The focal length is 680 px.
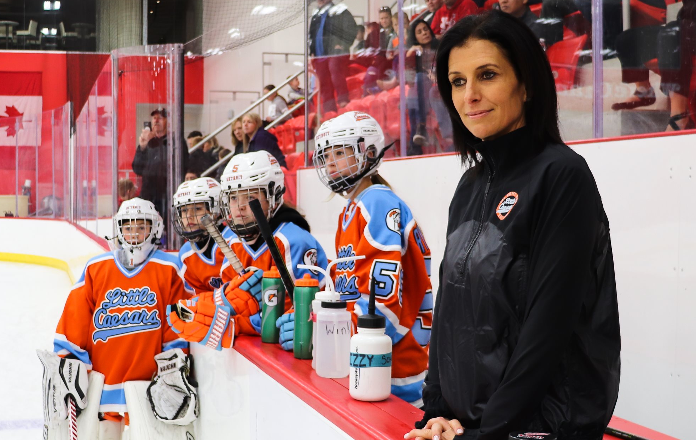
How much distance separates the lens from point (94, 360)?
232 cm

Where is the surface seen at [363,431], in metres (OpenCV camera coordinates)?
(0.02, 0.33, 1.04)

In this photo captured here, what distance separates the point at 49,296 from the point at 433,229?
4938 mm

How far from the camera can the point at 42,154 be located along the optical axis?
374 inches

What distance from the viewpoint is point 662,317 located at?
1899mm

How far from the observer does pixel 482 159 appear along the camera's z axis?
95 cm

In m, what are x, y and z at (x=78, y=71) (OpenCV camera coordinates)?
(-3.19, -1.75, 7.98)

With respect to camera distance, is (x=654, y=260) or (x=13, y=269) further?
(x=13, y=269)

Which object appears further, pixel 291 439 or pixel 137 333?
pixel 137 333

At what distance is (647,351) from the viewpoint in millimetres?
1956

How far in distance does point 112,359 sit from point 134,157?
266 cm

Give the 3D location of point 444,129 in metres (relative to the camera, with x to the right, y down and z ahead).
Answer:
(0.45, -0.42, 3.13)

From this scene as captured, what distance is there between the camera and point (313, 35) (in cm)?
454

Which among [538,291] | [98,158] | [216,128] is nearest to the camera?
[538,291]

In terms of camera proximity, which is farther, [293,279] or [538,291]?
[293,279]

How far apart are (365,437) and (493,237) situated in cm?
40

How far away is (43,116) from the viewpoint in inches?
369

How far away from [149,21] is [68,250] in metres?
3.89

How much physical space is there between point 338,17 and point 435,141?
1.39 m

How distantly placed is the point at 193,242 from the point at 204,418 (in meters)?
0.84

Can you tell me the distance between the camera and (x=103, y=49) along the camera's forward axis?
6.42 meters

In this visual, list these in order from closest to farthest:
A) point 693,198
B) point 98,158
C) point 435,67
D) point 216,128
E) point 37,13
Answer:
point 435,67
point 693,198
point 216,128
point 98,158
point 37,13

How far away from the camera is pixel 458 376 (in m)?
0.86
